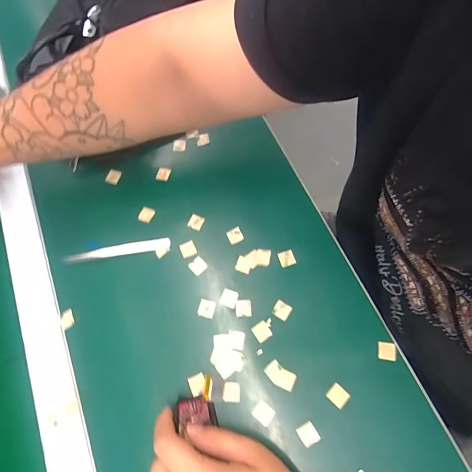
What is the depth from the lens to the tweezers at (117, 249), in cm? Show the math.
Opposite edges: (64, 258), (170, 242)
Actual size across the view ~ 11.7 cm
Size in pixels = sqrt((170 - 64)**2 + (258 - 242)**2) = 107 px
Focal length ~ 350 px
Depth = focal length * actual size / size in pixels = 350 * 11.7 / 107 = 38.3 cm
